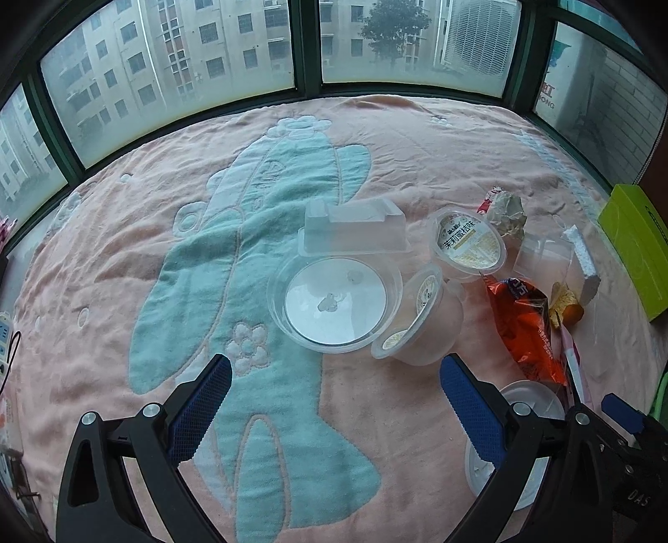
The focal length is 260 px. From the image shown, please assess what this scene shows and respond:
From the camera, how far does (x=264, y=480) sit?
126 mm

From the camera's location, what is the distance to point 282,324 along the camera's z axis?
0.183 meters

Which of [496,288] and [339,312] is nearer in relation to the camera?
[496,288]

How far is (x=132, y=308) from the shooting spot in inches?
7.52

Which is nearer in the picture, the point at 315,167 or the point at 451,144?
the point at 315,167

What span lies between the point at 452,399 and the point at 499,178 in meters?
0.323

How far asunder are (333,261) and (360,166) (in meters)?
0.148

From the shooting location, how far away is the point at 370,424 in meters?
0.145

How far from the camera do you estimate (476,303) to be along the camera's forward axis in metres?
0.187

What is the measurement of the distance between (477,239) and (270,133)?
330 millimetres

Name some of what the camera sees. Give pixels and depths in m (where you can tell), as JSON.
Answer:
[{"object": "clear round lid", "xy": [334, 307]}, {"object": "clear box", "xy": [355, 227]}, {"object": "tipped clear cup", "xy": [422, 321]}, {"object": "sealed cup", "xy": [467, 244], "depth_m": 0.184}]

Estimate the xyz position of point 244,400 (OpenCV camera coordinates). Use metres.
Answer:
(-0.060, 0.079, 0.155)

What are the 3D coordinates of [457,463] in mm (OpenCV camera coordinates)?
(83, 119, 125)

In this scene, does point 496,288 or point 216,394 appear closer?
point 216,394

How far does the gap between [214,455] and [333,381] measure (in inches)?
3.97

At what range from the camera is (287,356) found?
17.1cm

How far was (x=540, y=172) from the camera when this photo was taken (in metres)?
0.297

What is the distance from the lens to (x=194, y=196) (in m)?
0.268
